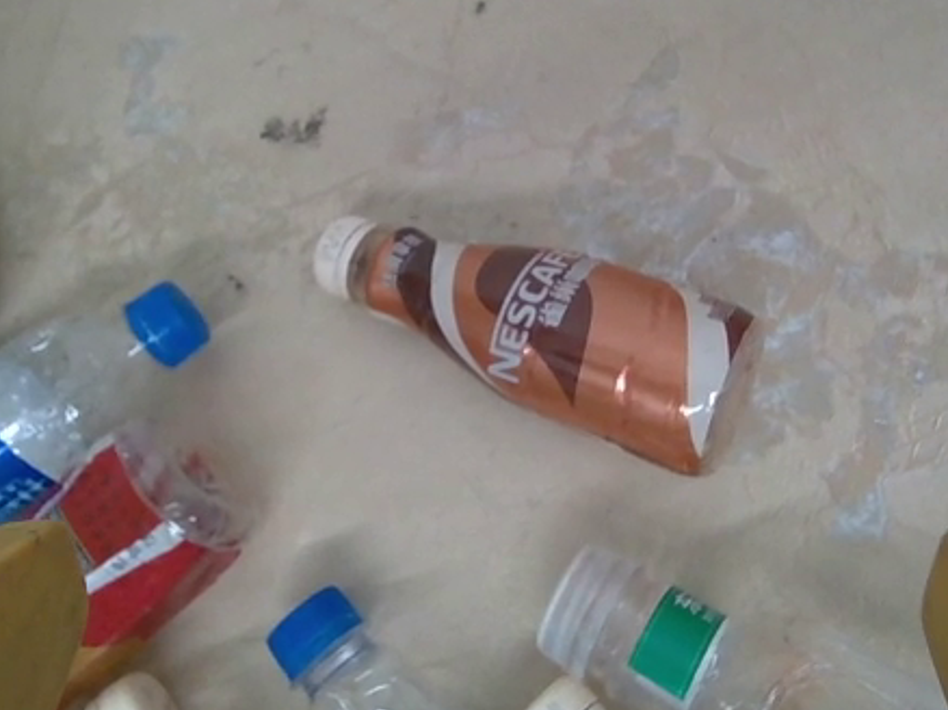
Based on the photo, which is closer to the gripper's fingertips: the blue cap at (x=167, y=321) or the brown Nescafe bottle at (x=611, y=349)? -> the brown Nescafe bottle
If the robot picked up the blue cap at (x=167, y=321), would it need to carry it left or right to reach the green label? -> right
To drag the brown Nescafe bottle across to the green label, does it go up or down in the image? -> down
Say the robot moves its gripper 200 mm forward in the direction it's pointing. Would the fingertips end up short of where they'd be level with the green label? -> no
